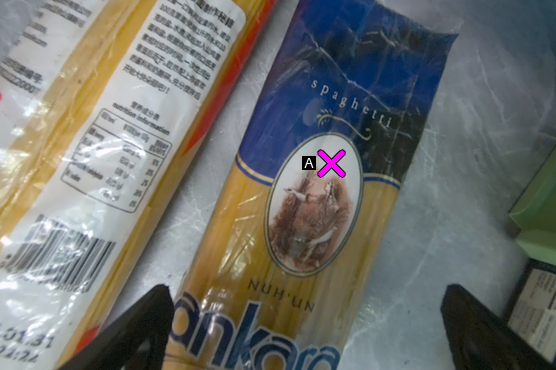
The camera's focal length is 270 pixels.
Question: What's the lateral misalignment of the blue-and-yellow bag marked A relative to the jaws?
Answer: Right by 0.4 inches

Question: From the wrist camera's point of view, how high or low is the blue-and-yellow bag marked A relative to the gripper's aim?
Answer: Up by 1.2 inches

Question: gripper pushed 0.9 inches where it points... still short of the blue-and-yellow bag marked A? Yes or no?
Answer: Yes

